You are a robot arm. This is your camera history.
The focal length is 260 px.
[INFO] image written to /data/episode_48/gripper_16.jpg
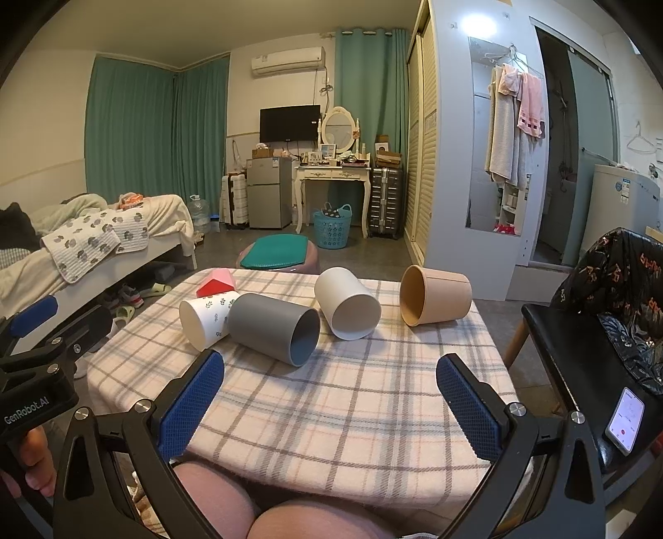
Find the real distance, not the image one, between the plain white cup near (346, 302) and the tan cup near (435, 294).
120 millimetres
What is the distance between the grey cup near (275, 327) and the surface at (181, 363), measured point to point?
145 millimetres
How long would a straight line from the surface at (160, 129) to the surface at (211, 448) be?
3914 millimetres
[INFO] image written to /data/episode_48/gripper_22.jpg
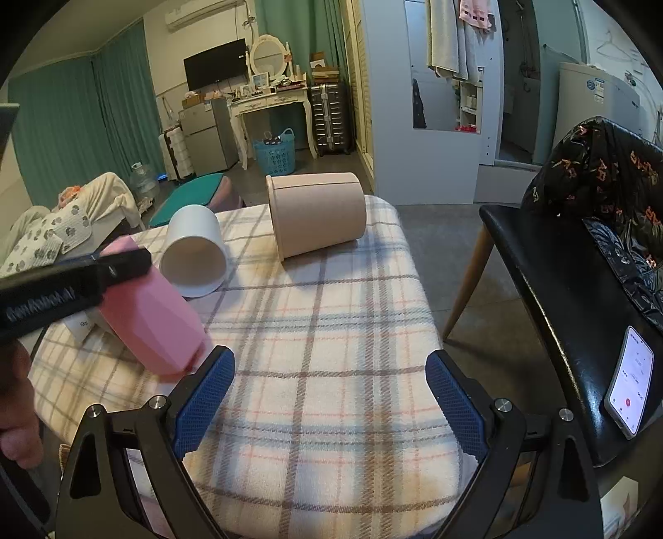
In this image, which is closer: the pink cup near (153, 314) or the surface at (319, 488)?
the surface at (319, 488)
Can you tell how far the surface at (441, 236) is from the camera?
1130 millimetres
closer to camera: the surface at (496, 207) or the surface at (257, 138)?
the surface at (496, 207)
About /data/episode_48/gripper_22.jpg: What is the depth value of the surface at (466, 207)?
1320 millimetres
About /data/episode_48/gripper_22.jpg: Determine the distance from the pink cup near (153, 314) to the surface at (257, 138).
2658 millimetres
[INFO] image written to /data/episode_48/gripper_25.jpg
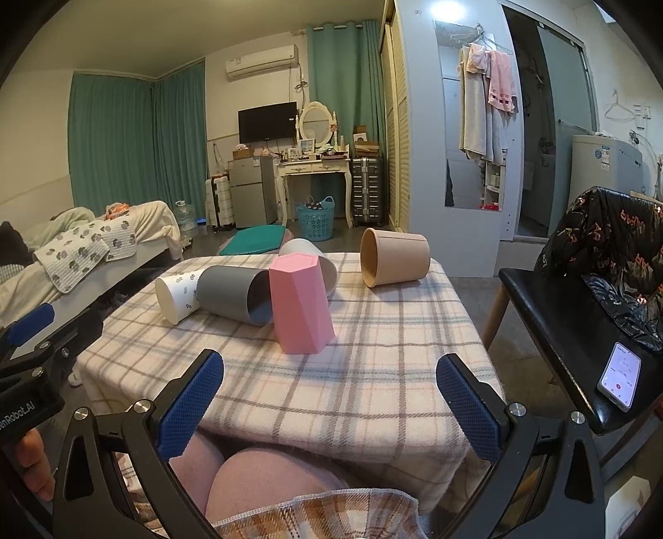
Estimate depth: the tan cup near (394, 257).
343 millimetres
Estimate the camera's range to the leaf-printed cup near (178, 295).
298 millimetres
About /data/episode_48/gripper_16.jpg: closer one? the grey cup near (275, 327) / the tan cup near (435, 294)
the grey cup
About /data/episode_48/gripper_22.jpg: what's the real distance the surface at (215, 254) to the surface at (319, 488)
210 millimetres
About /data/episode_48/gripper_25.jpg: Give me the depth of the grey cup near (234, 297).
282 millimetres
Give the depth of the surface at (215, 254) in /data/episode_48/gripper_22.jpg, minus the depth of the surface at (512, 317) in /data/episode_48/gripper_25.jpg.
-840 millimetres
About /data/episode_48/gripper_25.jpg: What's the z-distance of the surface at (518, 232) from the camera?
1360 millimetres
